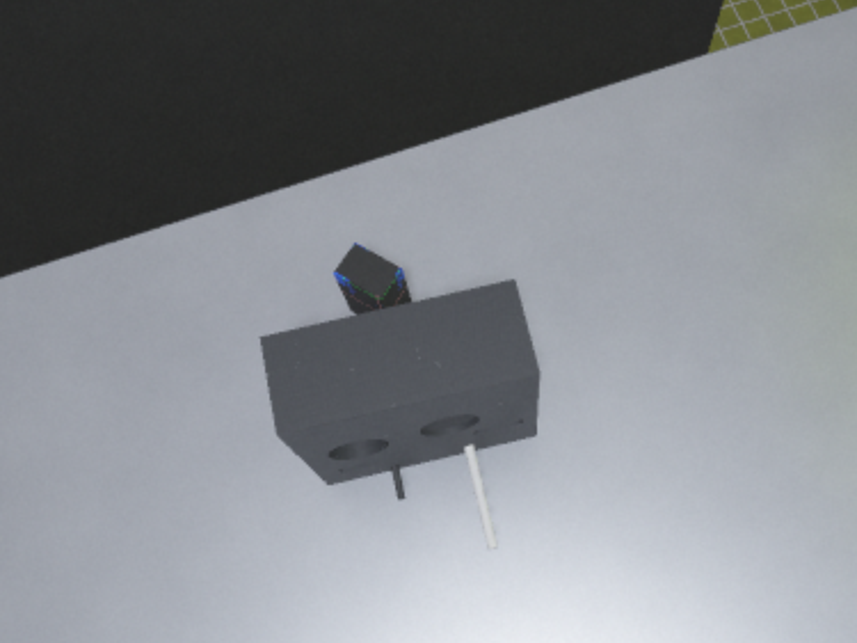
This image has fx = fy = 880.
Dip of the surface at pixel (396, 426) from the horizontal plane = 90°
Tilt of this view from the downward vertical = 23°
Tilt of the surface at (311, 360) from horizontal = 0°
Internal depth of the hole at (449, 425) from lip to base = 3mm
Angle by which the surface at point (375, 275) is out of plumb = 89°
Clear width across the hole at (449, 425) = 29mm
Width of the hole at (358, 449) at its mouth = 29mm
